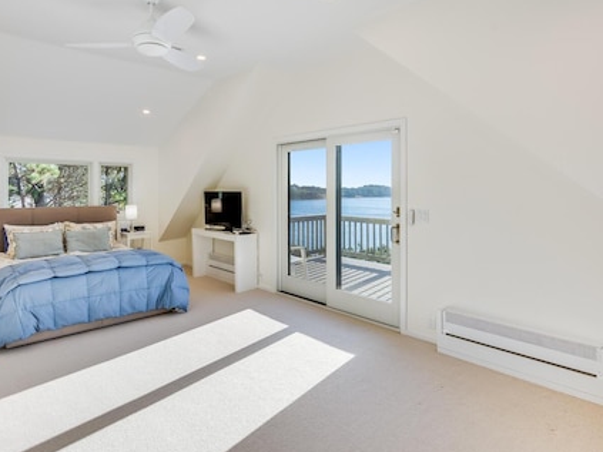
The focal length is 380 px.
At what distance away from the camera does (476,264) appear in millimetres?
3484

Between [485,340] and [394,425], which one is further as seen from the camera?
[485,340]

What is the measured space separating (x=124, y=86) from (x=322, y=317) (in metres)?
3.78

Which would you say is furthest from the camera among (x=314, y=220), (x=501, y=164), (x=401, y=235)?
(x=314, y=220)

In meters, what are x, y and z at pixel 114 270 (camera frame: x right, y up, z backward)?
(-1.97, -0.46, -3.84)

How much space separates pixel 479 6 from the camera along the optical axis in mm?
2692

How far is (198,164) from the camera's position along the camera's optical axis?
5507 mm

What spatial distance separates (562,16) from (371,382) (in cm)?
276

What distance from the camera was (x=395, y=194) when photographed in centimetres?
397

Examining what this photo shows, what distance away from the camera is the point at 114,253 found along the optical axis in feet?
14.1

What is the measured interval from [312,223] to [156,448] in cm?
321

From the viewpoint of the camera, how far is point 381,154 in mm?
4079

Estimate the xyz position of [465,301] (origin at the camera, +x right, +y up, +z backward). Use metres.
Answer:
(1.40, -0.64, -3.57)

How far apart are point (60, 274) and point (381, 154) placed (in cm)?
342

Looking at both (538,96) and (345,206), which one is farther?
(345,206)

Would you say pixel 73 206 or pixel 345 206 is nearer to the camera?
pixel 345 206

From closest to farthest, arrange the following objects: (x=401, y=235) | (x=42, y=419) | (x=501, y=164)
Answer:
(x=42, y=419)
(x=501, y=164)
(x=401, y=235)

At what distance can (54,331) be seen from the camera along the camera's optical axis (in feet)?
11.4

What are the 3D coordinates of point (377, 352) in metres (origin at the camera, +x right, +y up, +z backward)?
(0.63, -1.09, -3.51)

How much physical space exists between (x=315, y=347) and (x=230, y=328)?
0.92 meters

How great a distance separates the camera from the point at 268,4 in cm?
288

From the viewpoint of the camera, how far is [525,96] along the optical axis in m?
2.72

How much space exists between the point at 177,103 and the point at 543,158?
4.52 meters
